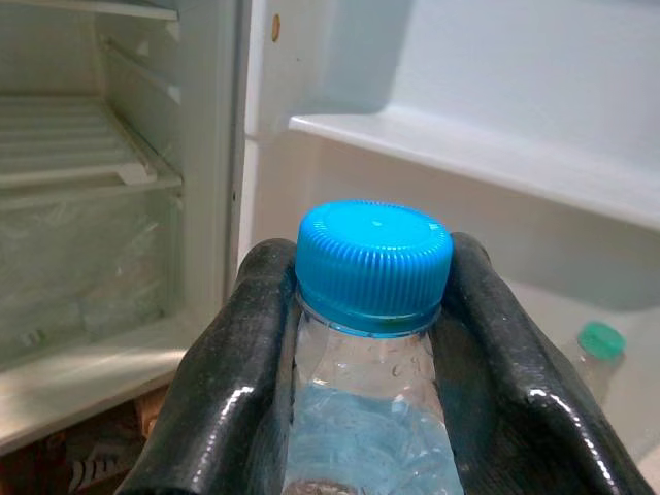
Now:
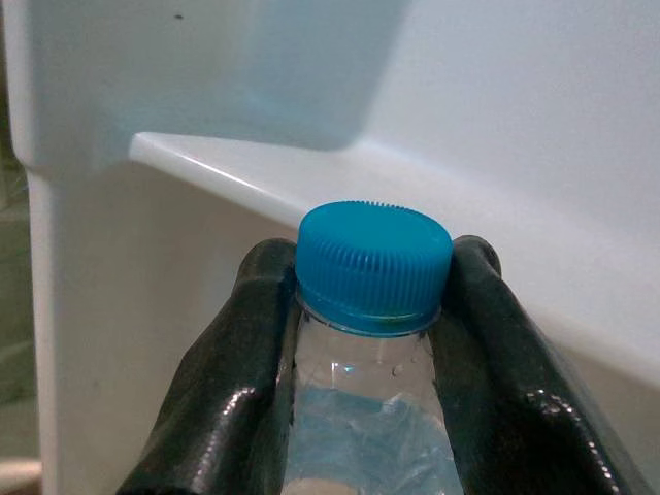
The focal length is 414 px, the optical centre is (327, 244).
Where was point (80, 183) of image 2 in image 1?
[267, 147]
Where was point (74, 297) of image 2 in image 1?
[262, 203]
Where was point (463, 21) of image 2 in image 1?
[421, 45]
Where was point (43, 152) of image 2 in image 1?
[256, 136]
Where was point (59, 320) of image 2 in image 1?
[256, 215]
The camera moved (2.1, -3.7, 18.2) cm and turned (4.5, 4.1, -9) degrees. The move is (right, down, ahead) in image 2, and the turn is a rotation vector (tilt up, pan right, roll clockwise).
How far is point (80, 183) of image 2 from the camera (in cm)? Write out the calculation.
In image 1: (267, 147)
Lens distortion: small
Without the rotation = (267, 147) rotated by (-4.5, -4.1, 9) degrees = (251, 169)
Parallax in x = 251 - 80 = 171 px
Pixels from centre = 251 - 327 = -76 px
Depth = (focal length * move right - pixels from centre * move ahead) / parallax = (414 * 2.1 - (-76) * 18.2) / 171 = (869.4 - (-1383.2)) / 171 = 2252.6 / 171 = 13.2 cm
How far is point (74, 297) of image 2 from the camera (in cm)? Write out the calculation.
In image 1: (262, 203)
Lens distortion: small
Without the rotation = (262, 203) rotated by (-4.5, -4.1, 9) degrees = (237, 223)
Parallax in x = 237 - 74 = 163 px
Pixels from centre = 237 - 327 = -90 px
Depth = (focal length * move right - pixels from centre * move ahead) / parallax = (414 * 2.1 - (-90) * 18.2) / 163 = (869.4 - (-1638)) / 163 = 2507.4 / 163 = 15.4 cm
